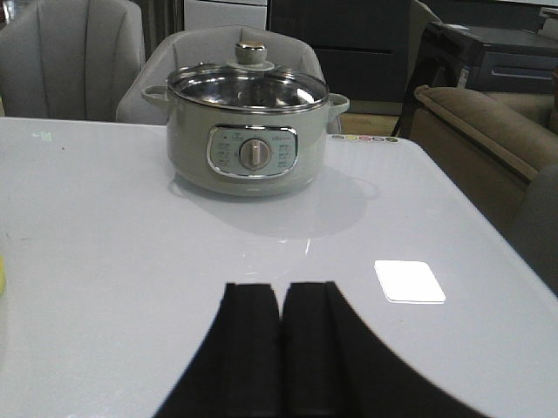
For the spot at (59, 349) and the spot at (47, 177), whose distance to the camera is larger? Answer in a sentence.
Answer:
The spot at (47, 177) is farther.
Less than 20 centimetres between the lens and the spot at (50, 366)? (Y/N)
Answer:
N.
In this picture, how far from the camera is the spot at (191, 293) in cm? Answer in a sentence.
Answer:
It's roughly 44.4 centimetres from the lens.
How far apart, point to point, are the spot at (59, 349) and the spot at (191, 293) in cm? Answer in a sentence.
Answer:
The distance is about 12.5 centimetres.
Measure the straight-line distance from the spot at (510, 151) to the spot at (47, 177). (in cm) Tell me briefly.
Answer:
Close to 113.9 centimetres.
